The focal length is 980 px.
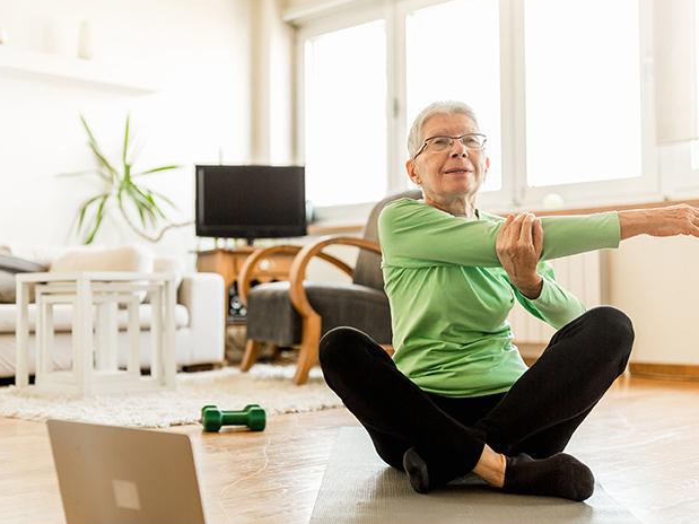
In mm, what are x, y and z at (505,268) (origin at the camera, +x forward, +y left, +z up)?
(1765, -282, -11)

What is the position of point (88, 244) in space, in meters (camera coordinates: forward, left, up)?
(5.60, 1.50, 0.10)

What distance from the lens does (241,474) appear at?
2097 millimetres

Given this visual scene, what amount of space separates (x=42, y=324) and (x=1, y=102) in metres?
2.03

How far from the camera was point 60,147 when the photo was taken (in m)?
5.56

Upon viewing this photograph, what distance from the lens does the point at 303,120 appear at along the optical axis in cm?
659

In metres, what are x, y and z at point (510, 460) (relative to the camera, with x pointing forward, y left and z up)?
(1.79, -0.30, -0.36)

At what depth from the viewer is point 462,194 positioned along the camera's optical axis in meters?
1.94

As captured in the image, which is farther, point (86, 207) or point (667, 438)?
point (86, 207)

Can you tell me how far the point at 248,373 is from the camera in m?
4.68

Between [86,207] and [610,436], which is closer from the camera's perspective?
[610,436]

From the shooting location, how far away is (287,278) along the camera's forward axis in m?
5.41

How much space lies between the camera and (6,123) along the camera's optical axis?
534 centimetres

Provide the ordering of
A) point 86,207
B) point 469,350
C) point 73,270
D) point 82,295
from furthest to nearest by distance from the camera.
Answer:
point 86,207
point 73,270
point 82,295
point 469,350

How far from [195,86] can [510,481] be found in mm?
4905

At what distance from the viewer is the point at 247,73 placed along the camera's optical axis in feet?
21.5

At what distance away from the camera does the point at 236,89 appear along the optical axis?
6486 millimetres

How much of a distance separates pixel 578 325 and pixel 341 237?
235 centimetres

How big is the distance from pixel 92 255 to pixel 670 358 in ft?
9.15

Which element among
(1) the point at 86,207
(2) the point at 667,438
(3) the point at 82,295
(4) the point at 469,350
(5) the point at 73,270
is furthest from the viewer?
(1) the point at 86,207

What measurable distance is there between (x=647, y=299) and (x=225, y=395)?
2157 millimetres

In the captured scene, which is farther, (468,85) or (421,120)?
(468,85)

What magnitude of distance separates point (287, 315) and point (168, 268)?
3.40ft
